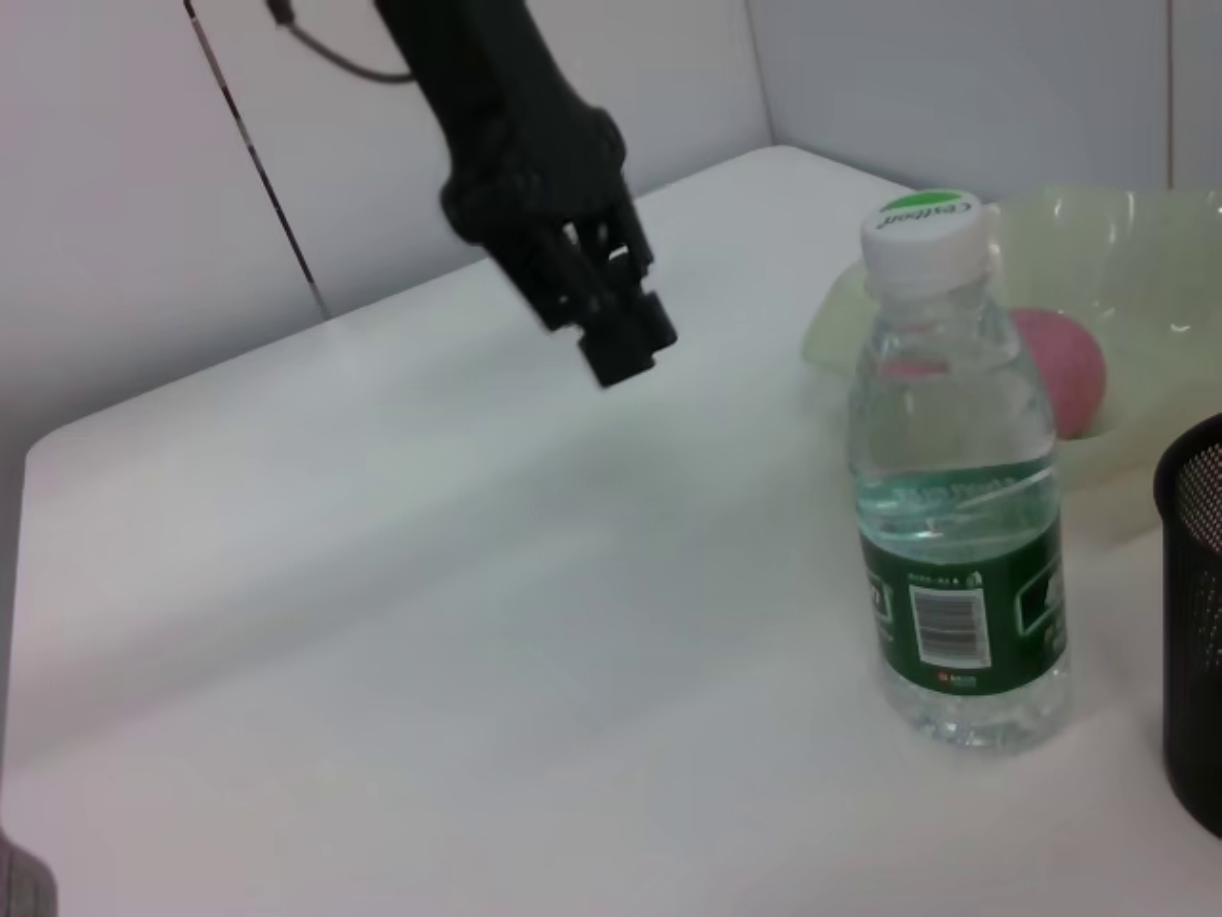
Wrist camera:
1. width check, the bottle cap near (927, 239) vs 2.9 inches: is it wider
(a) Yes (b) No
(b)
